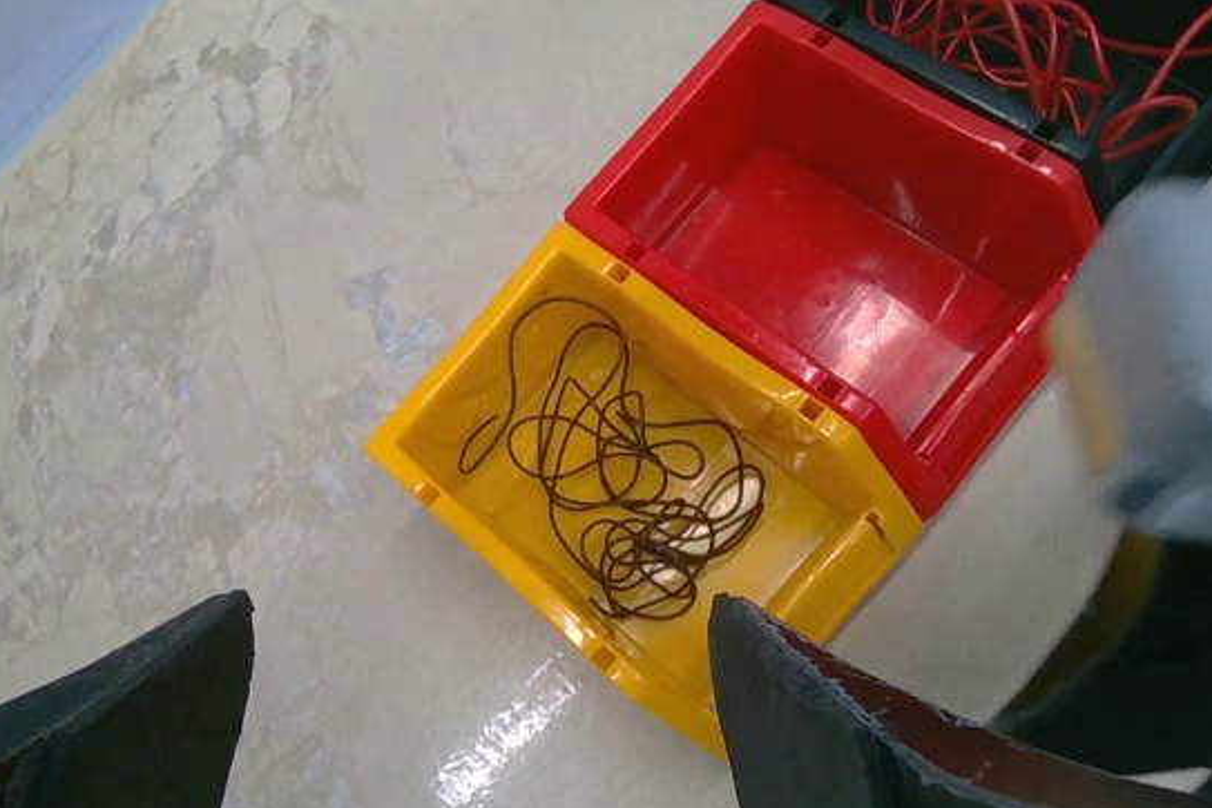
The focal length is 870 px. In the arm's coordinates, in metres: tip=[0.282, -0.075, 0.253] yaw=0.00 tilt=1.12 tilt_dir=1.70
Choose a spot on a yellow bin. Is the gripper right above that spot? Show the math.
Yellow bin: at (835, 527)
Going straight down, the gripper lands at: (616, 659)
Offset right in the picture ≈ 0.080 m
Offset up in the picture ≈ 0.051 m
Picture right, in the arm's axes = (cos(yaw), sin(yaw)) = (cos(0.00), sin(0.00)) = (1.000, 0.000)
Picture up, in the arm's axes = (-sin(yaw), cos(yaw)) = (0.000, 1.000)
Move = offset right × picture right + offset up × picture up = 0.080 × (1.000, 0.000) + 0.051 × (0.000, 1.000) = (0.080, 0.051) m
Goal = tip + move = (0.282, -0.075) + (0.080, 0.051) = (0.362, -0.024) m
Length of the move = √(0.080² + 0.051²) = 0.095 m
Lined up (within 0.02 m)? 0.095 ≥ 0.02, so no
